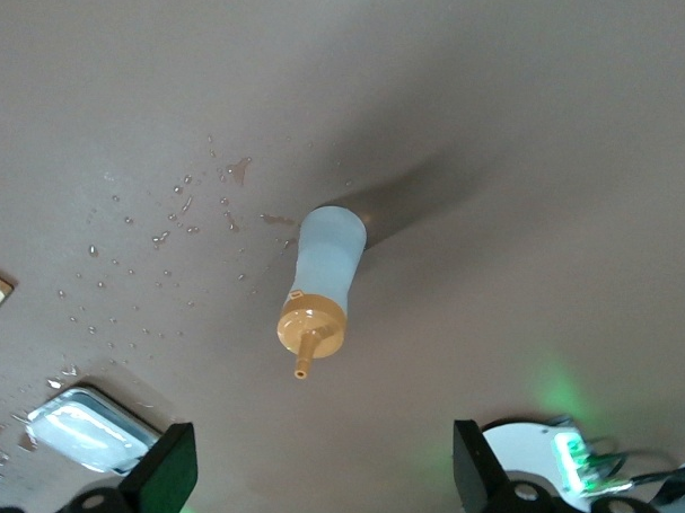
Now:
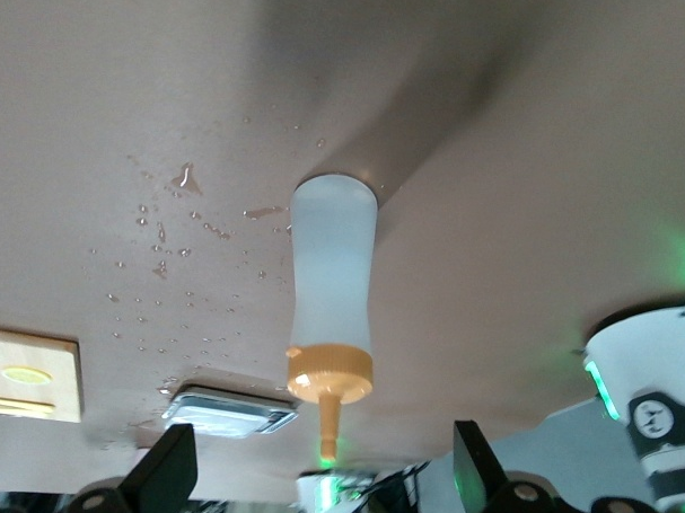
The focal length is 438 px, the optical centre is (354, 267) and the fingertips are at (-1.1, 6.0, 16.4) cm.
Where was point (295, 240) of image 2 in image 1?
[303, 239]
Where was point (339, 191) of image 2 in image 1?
[344, 221]
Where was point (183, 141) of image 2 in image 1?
[257, 140]
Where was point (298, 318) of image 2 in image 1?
[300, 280]
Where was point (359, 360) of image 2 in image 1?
[341, 316]
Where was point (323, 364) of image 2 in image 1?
[319, 306]
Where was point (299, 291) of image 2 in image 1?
[303, 266]
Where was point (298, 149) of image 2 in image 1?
[331, 180]
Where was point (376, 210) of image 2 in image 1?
[363, 249]
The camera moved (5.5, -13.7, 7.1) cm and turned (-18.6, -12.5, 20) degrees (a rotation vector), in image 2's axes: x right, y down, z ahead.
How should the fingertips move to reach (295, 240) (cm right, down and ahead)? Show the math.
Match in image 1: (303, 239)
Lens distortion: small
Without the rotation = (303, 239) rotated by (18.6, 12.5, -20) degrees = (365, 95)
Parallax in y = 95 - 240 = -145 px
Pixels from centre = 95 - 267 = -172 px
Depth = (focal length * move down - pixels from centre * move ahead) / parallax = (438 * (-13.7) - (-172) * 7.1) / (-145) = (-6000.6 - (-1221.2)) / (-145) = -4779.4 / (-145) = 33.0 cm
Right of the camera = (x - centre x) * depth / focal length = (295 - 354) * 33.0 / 438 = -4.4 cm
Down from the camera = (y - centre y) * depth / focal length = (240 - 267) * 33.0 / 438 = -2.0 cm
From the fingertips = (right, down, depth) - fingertips = (-4.4, -2.0, 33.0) - (-1.1, 6.0, 16.4) = (-3.3, -8.0, 16.6) cm
Between the fingers? no
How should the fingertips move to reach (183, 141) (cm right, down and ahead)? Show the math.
Match in image 1: (257, 140)
Lens distortion: small
Without the rotation = (257, 140) rotated by (18.6, 12.5, -20) degrees = (278, 6)
Parallax in y = 6 - 141 = -135 px
Pixels from centre = 6 - 267 = -261 px
Depth = (focal length * move down - pixels from centre * move ahead) / parallax = (438 * (-13.7) - (-261) * 7.1) / (-135) = (-6000.6 - (-1853.1)) / (-135) = -4147.5 / (-135) = 30.7 cm
Right of the camera = (x - centre x) * depth / focal length = (183 - 354) * 30.7 / 438 = -12.0 cm
Down from the camera = (y - centre y) * depth / focal length = (141 - 267) * 30.7 / 438 = -8.8 cm
From the fingertips = (right, down, depth) - fingertips = (-12.0, -8.8, 30.7) - (-1.1, 6.0, 16.4) = (-10.9, -14.8, 14.3) cm
Between the fingers? no
